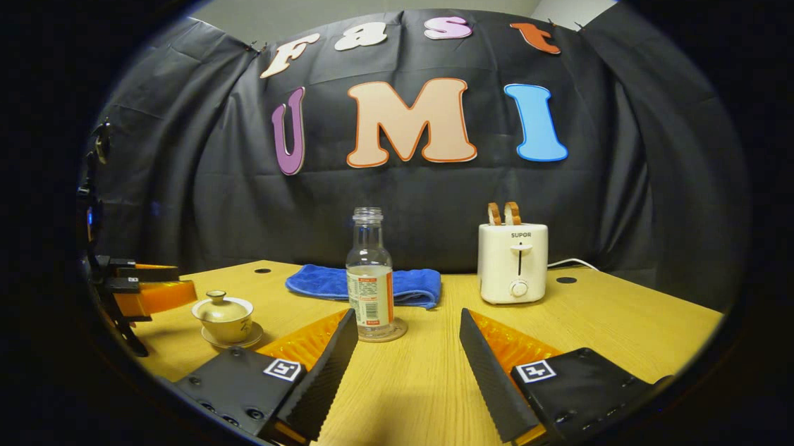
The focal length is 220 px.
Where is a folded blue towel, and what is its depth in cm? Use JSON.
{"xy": [330, 284], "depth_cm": 43.0}
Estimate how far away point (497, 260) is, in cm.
36.1
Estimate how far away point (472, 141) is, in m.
0.570
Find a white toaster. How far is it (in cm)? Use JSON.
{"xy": [513, 263], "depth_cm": 34.7}
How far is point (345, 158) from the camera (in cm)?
63.3
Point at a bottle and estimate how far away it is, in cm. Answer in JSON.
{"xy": [371, 281], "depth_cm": 26.1}
